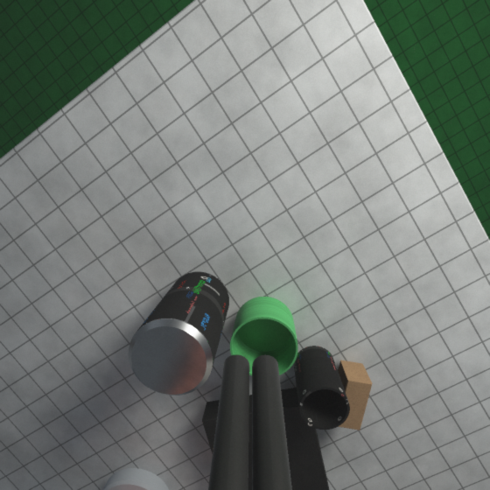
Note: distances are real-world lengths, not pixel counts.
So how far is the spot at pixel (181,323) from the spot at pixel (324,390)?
203 mm
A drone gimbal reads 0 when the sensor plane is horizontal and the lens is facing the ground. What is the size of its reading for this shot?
14°
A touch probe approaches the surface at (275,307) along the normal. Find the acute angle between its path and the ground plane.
1°
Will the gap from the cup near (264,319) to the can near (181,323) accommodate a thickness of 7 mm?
yes
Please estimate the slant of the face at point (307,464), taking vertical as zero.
90°
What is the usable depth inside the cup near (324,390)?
67 mm
